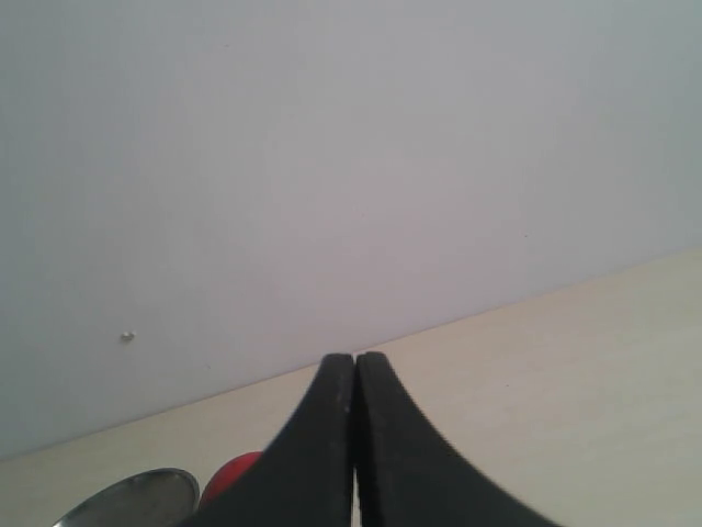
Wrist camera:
Looking at this photo, what's the depth of the spot at pixel (506, 292)? Measure in m.

Close to 0.686 m.

closer one? the spot at pixel (465, 380) / the spot at pixel (404, 320)

Should be the spot at pixel (465, 380).

So how far away from us is the spot at pixel (140, 474) in this picture? Measure in m.

Roughly 0.603 m from the viewpoint.

Does the camera see the spot at pixel (59, 192) from a shorter distance than the spot at pixel (323, 497)? (Y/N)

N

What is the distance between the camera and the spot at pixel (293, 500)? Measure in m.

I'd estimate 0.066 m.

